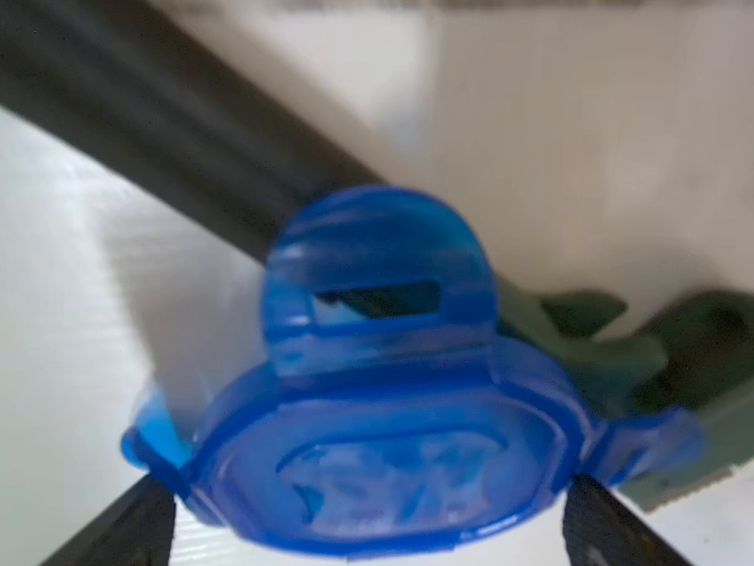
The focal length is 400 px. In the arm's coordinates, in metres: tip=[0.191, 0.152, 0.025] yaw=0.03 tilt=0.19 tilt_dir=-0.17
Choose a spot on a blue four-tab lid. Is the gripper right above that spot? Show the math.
Blue four-tab lid: at (375, 468)
Spot straight below the gripper: (369, 495)
Gap right in the image ≈ 0.000 m
Gap up in the image ≈ 0.017 m
Image right, in the arm's axes = (cos(yaw), sin(yaw)) = (cos(0.03), sin(0.03)) = (1.000, 0.030)
Image up, in the arm's axes = (-sin(yaw), cos(yaw)) = (-0.030, 1.000)
Move = gap right × image right + gap up × image up = 0.000 × (1.000, 0.030) + 0.017 × (-0.030, 1.000) = (-0.001, 0.017) m
New position = tip + move = (0.191, 0.152) + (-0.001, 0.017) = (0.190, 0.169) m
Length of the move = √((-0.001)² + 0.017²) = 0.017 m
Lined up (within 0.02 m)? 0.017 < 0.02, so yes
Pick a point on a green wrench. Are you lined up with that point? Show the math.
Green wrench: at (729, 395)
Spot straight below the gripper: (369, 495)
Gap right in the image ≈ 0.075 m
Gap up in the image ≈ 0.027 m
Image right, in the arm's axes = (cos(yaw), sin(yaw)) = (cos(0.03), sin(0.03)) = (1.000, 0.030)
Image up, in the arm's axes = (-sin(yaw), cos(yaw)) = (-0.030, 1.000)
Move = gap right × image right + gap up × image up = 0.075 × (1.000, 0.030) + 0.027 × (-0.030, 1.000) = (0.074, 0.029) m
New position = tip + move = (0.191, 0.152) + (0.074, 0.029) = (0.265, 0.181) m
Length of the move = √(0.074² + 0.029²) = 0.079 m
Lined up (within 0.02 m)? 0.079 ≥ 0.02, so no
